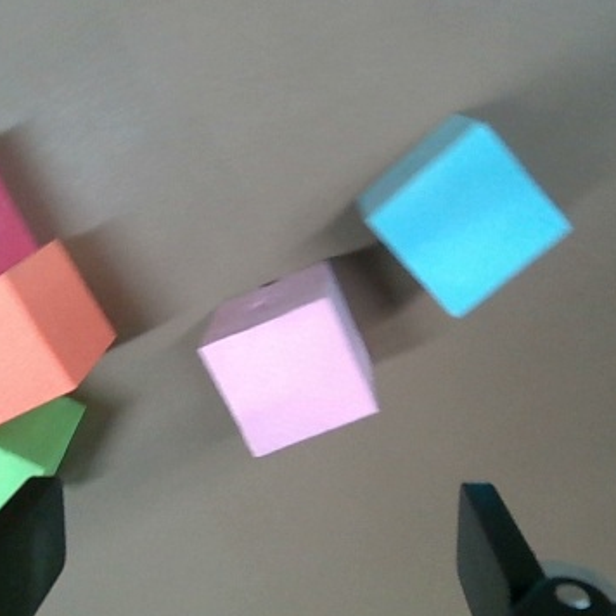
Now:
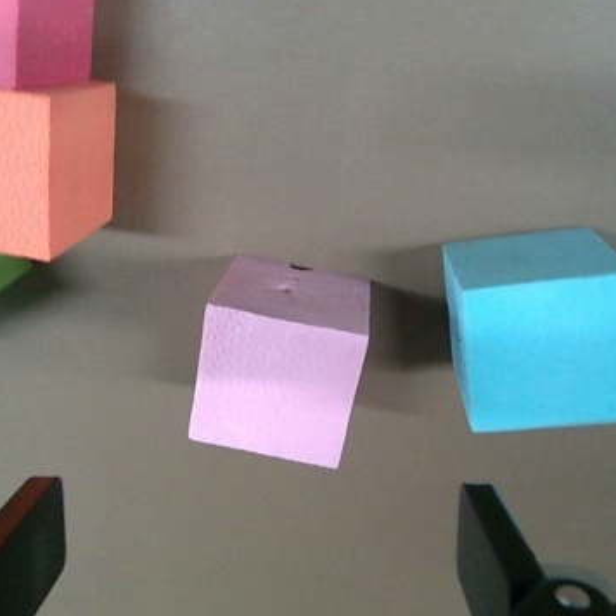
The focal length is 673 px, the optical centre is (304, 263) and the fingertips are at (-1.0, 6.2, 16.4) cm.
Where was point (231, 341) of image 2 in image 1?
[234, 364]
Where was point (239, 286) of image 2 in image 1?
[224, 323]
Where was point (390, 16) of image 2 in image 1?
[206, 64]
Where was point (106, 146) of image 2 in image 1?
[74, 285]
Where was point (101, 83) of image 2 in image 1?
[44, 245]
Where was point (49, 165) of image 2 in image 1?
[34, 321]
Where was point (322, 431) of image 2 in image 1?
[346, 389]
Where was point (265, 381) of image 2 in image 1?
[277, 378]
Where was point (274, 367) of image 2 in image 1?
[276, 363]
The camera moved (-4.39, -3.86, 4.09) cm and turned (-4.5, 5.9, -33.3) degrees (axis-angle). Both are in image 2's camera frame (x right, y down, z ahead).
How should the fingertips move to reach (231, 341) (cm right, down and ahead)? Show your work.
In image 1: (234, 364)
Lens distortion: small
With the camera's turn undone = (234, 364) rotated by (4.5, -5.9, 33.3) degrees = (137, 239)
Shift in y = 239 - 341 = -102 px
Pixels from centre = 239 - 263 = -24 px
Depth = (focal length · move down - pixels from centre · move ahead) / shift = (673 · (-3.86) - (-24) · 4.09) / (-102) = (-2597.78 - (-98.16)) / (-102) = -2499.62 / (-102) = 24.5 cm
Right of the camera = (x - centre x) · depth / focal length = (231 - 304) · 24.5 / 673 = -2.7 cm
Down from the camera = (y - centre y) · depth / focal length = (341 - 263) · 24.5 / 673 = 2.8 cm
Offset = (right, down, depth) - fingertips = (-2.7, 2.8, 24.5) - (-1.0, 6.2, 16.4) = (-1.7, -3.4, 8.1) cm
Between the fingers? no
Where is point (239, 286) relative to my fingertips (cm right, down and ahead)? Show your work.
In image 1: (224, 323)
Lens distortion: small
With the camera's turn undone = (224, 323) rotated by (4.5, -5.9, 33.3) degrees = (151, 199)
Shift in x = 151 - 239 = -88 px
Pixels from centre = 151 - 304 = -153 px
Depth = (focal length · move right - pixels from centre · move ahead) / shift = (673 · (-4.39) - (-153) · 4.09) / (-88) = (-2954.47 - (-625.77)) / (-88) = -2328.7 / (-88) = 26.5 cm
Right of the camera = (x - centre x) · depth / focal length = (239 - 304) · 26.5 / 673 = -2.6 cm
Down from the camera = (y - centre y) · depth / focal length = (286 - 263) · 26.5 / 673 = 0.9 cm
Offset = (right, down, depth) - fingertips = (-2.6, 0.9, 26.5) - (-1.0, 6.2, 16.4) = (-1.6, -5.3, 10.1) cm
Between the fingers? no
